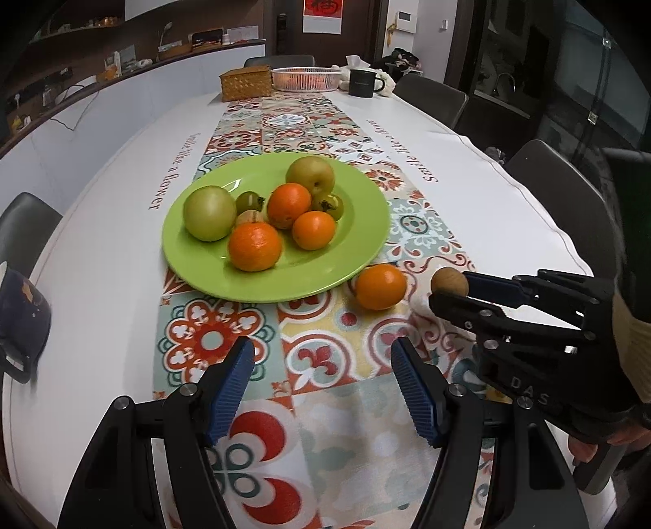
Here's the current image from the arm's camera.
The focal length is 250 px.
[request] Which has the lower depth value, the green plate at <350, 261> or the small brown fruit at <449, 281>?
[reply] The small brown fruit is nearer.
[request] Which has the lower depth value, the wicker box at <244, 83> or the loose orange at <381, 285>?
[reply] The loose orange is nearer.
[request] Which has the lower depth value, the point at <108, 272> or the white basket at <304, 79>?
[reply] The point at <108, 272> is nearer.
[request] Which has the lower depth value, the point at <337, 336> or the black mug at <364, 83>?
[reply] The point at <337, 336> is nearer.
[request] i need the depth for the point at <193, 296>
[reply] 18.2 cm from the camera.
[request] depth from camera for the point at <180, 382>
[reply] That's 13.9 cm.
